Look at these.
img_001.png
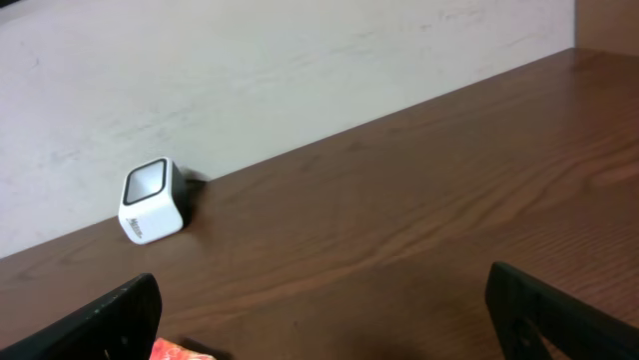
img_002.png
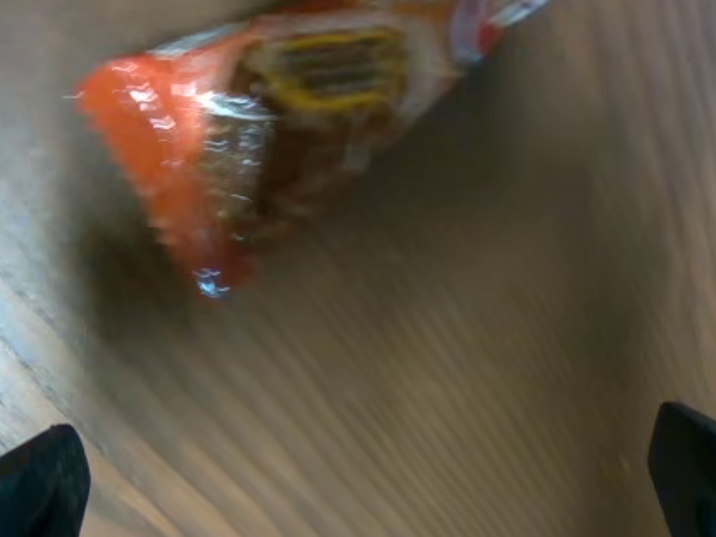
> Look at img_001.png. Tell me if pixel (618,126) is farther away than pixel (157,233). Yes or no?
No.
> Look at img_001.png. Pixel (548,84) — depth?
It's 49.4 cm away.
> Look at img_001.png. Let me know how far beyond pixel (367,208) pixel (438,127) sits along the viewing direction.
Pixel (438,127) sits 10.8 cm further back.
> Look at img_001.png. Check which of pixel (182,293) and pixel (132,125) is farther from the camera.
Pixel (132,125) is farther.
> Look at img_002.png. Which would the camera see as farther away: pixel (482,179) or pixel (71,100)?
Pixel (482,179), I'd say.
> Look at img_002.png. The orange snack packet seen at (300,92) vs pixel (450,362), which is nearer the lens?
Should be the orange snack packet seen at (300,92).
